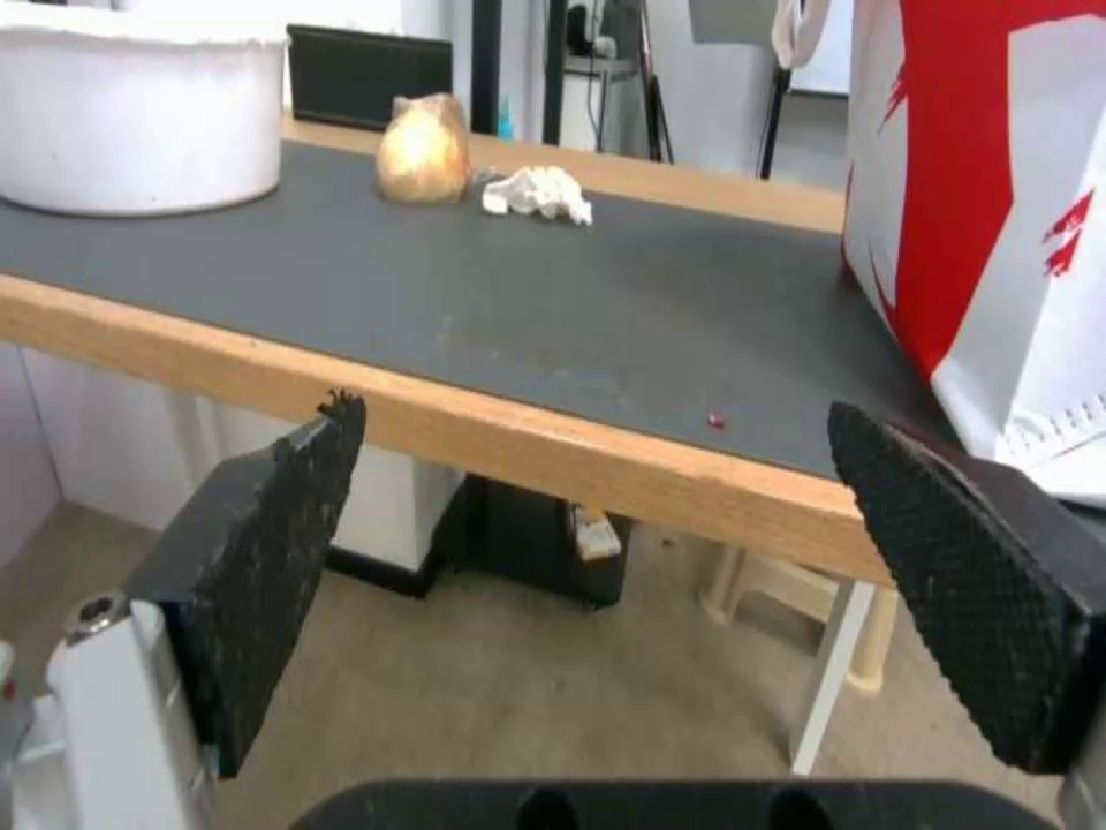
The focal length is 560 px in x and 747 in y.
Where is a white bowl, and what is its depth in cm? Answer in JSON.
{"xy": [136, 113], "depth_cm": 36.7}
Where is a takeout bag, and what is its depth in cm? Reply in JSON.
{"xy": [974, 246], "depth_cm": 23.6}
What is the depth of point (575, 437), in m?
0.243
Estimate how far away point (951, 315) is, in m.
0.250
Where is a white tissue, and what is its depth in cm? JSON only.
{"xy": [547, 191], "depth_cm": 48.9}
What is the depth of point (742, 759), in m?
1.076
